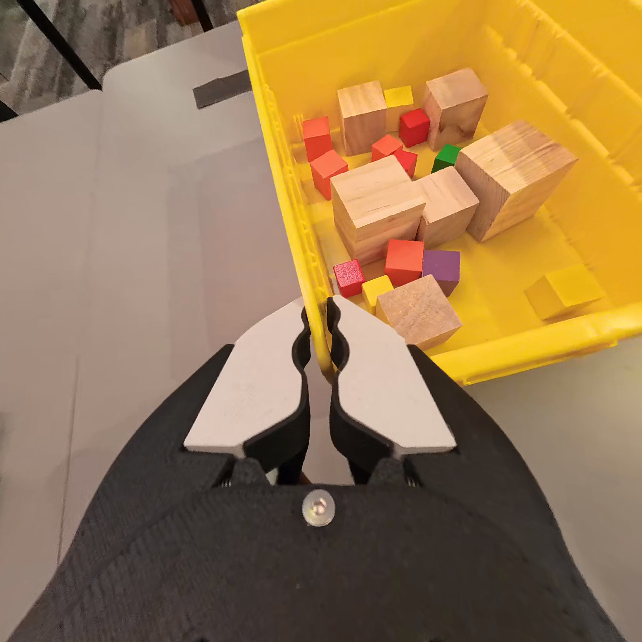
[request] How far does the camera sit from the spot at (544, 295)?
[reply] 7.2 inches
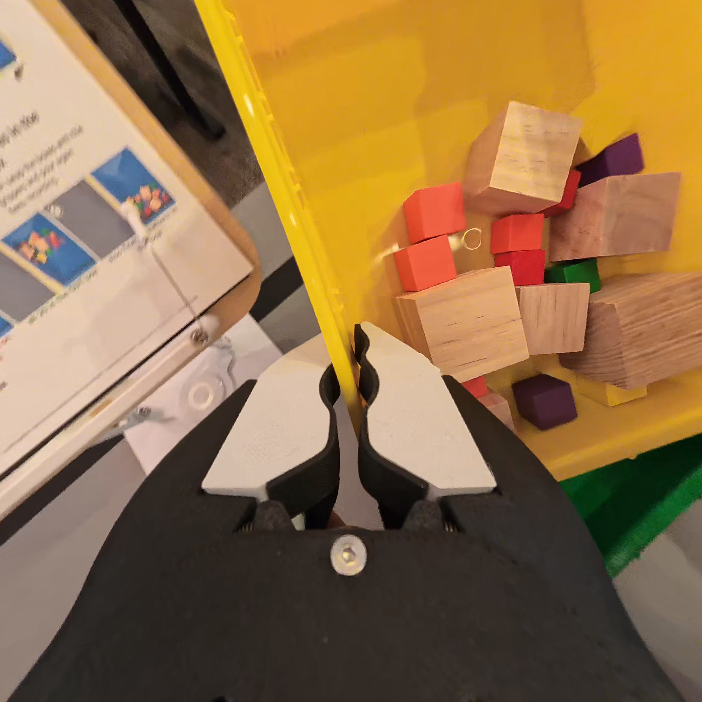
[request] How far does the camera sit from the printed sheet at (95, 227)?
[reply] 7.4 inches
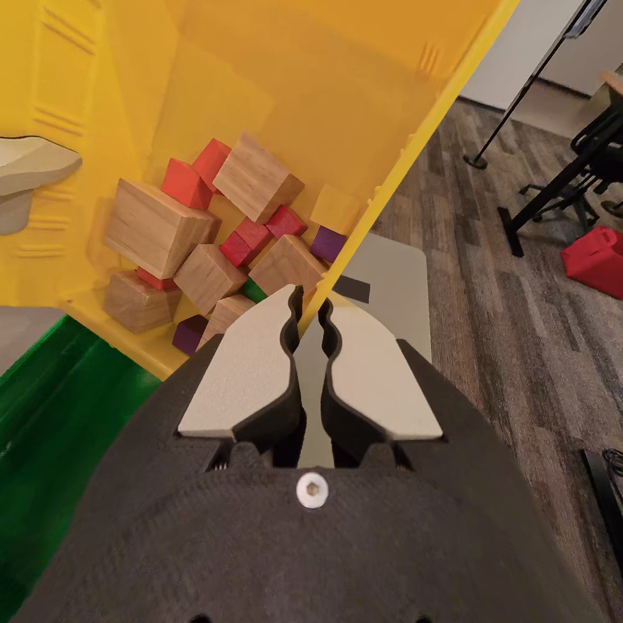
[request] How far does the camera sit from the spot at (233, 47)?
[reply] 6.7 inches
